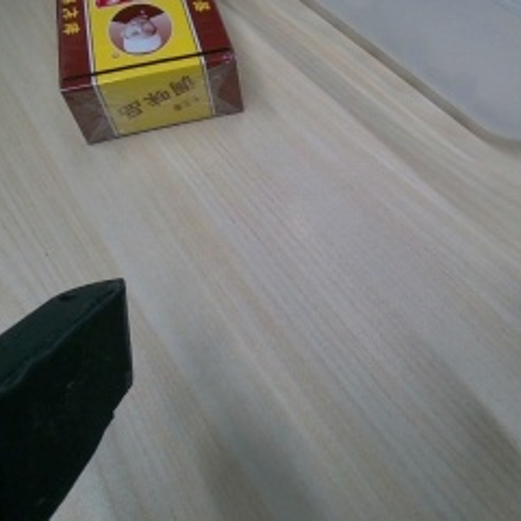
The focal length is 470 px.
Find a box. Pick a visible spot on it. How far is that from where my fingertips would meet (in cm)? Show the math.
Where the fingertips would meet: at (344, 297), depth ≈ 11.2 cm
Box: at (146, 53), depth ≈ 16.1 cm
Forward = object depth − fingertip depth = 16.1 − 11.2 = 4.9 cm
Right of the fingertips ≈ -6.4 cm
Down from the fingertips ≈ -8.0 cm
Distance = √(forward² + right² + down²) = √(4.9² + (-6.4)² + (-8.0)²) = 11.4 cm
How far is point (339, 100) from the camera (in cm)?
18.4
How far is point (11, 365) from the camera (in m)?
0.060
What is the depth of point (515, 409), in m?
0.120
